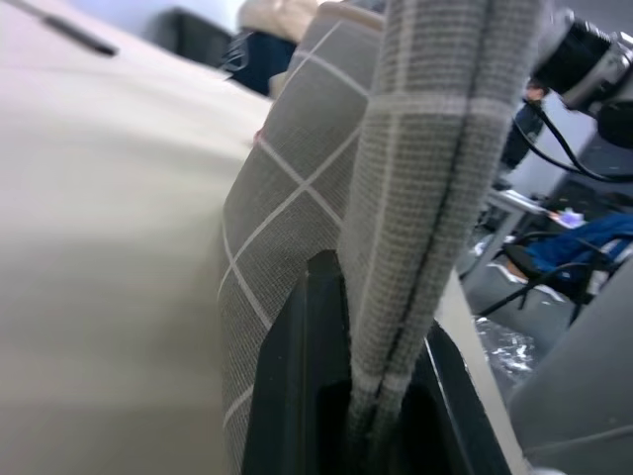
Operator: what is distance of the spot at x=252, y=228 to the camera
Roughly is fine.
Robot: around 0.13 m
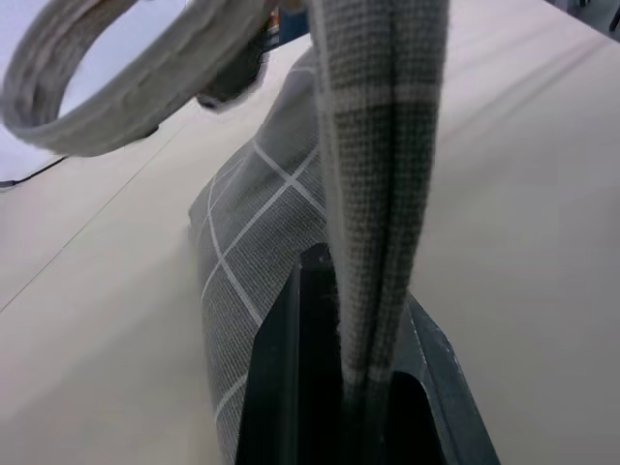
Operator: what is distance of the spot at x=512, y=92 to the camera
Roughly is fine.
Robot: around 0.28 m
